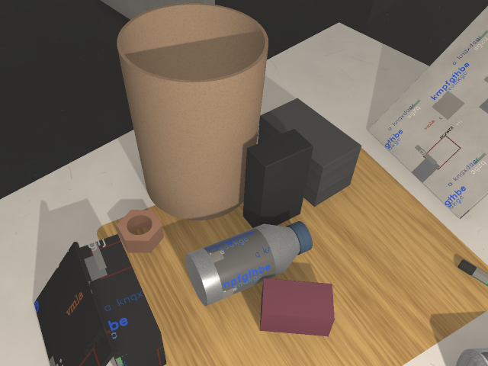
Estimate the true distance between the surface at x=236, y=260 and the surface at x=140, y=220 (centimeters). 12.5
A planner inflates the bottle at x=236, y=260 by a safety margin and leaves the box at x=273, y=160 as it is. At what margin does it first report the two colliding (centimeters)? 1.1
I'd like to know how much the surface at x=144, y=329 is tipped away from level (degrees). 0
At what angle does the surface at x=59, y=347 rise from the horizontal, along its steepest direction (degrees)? 52
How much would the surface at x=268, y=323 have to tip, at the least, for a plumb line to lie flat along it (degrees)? 0
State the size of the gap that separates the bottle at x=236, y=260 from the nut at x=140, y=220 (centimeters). 4.4
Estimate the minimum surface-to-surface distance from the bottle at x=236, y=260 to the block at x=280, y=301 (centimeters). 0.3
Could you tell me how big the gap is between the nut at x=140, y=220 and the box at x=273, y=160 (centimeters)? 8.6
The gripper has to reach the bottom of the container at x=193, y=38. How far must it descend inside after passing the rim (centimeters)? 17.5
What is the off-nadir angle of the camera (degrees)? 43
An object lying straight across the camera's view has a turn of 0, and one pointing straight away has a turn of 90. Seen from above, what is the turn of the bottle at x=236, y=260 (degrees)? 27
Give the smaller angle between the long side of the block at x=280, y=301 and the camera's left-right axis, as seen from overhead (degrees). 4
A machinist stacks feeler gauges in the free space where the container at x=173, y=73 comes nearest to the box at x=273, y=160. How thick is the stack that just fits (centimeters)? 1.0
